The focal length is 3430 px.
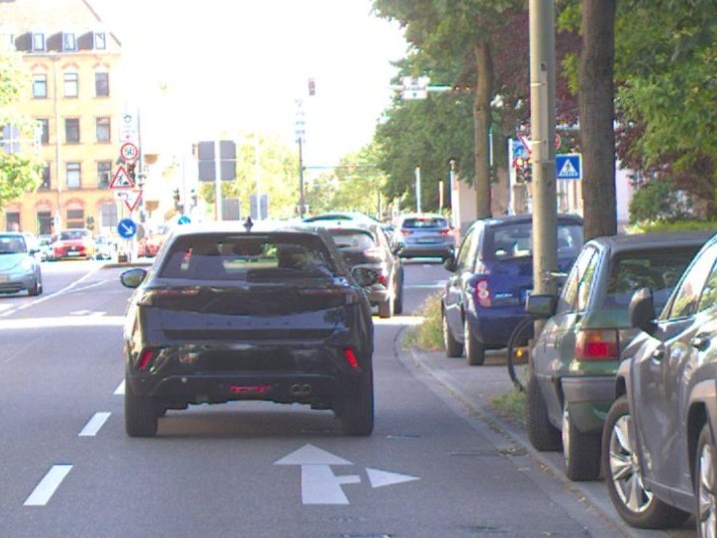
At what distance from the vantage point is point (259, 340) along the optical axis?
921 inches

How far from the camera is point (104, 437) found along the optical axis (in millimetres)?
24427

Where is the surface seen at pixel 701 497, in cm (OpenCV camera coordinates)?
(152, 101, 1528)

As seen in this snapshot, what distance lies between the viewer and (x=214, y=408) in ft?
78.5

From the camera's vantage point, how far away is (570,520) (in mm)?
17728

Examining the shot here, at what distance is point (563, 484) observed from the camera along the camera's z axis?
1985cm

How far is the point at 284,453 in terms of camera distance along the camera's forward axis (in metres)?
22.6

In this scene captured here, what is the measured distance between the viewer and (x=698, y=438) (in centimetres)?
1522

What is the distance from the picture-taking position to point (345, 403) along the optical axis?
2377cm

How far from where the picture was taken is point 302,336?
77.4 feet
